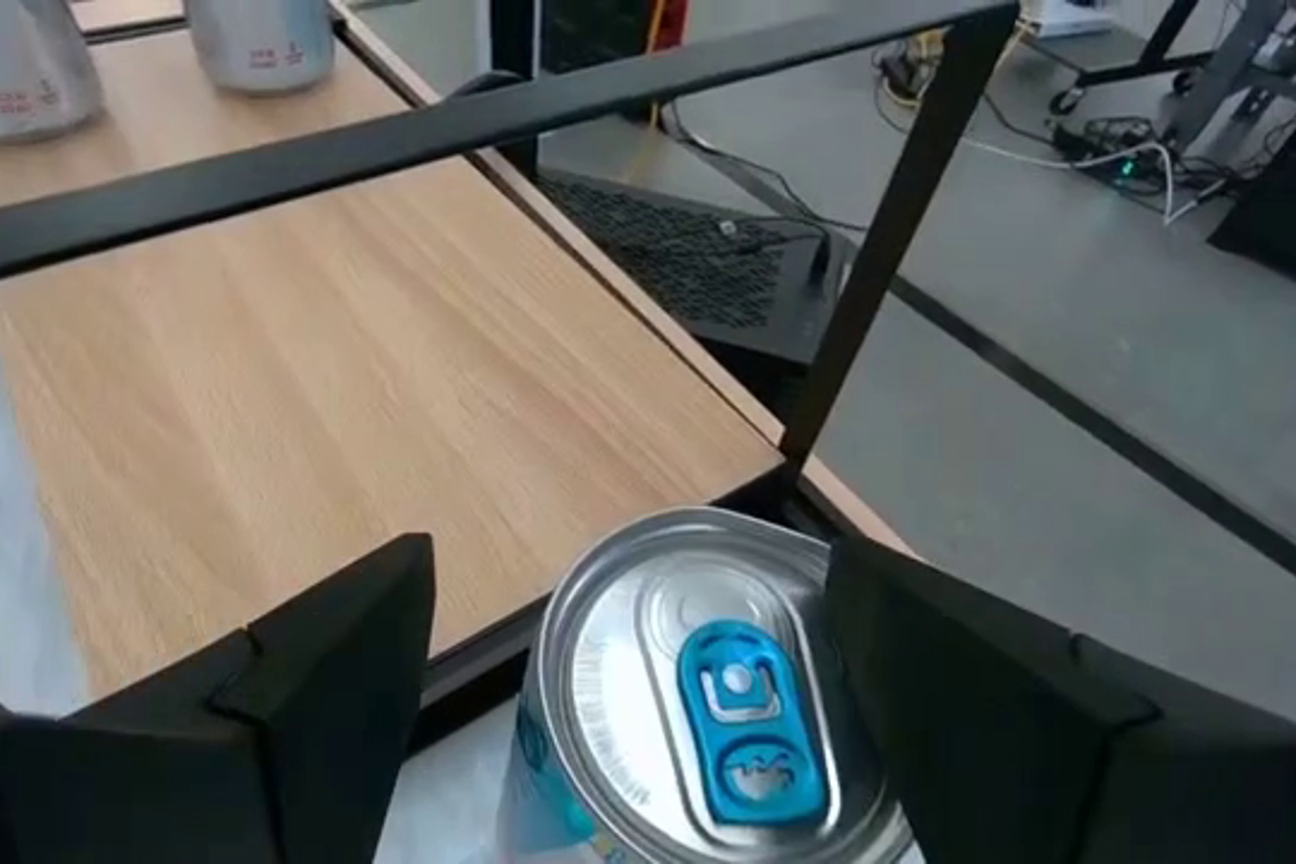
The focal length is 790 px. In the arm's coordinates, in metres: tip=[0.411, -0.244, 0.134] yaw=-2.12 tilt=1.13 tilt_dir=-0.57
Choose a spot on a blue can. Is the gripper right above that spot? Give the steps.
Blue can: at (711, 697)
Where the gripper would land: (639, 589)
Gap right in the image: about 0.009 m
Gap up in the image: about -0.016 m
Image right, in the arm's axes = (cos(yaw), sin(yaw)) = (cos(-2.12), sin(-2.12)) = (-0.522, -0.853)
Image up, in the arm's axes = (-sin(yaw), cos(yaw)) = (0.853, -0.522)
Move = gap right * image right + gap up * image up = 0.009 * (-0.522, -0.853) + (-0.016) * (0.853, -0.522) = (-0.018, 0.001) m
Goal = tip + move = (0.411, -0.244) + (-0.018, 0.001) = (0.393, -0.243) m
Length of the move = sqrt((-0.018)^2 + 0.001^2) = 0.018 m
Lined up (within 0.02 m)? 0.018 < 0.02, so yes
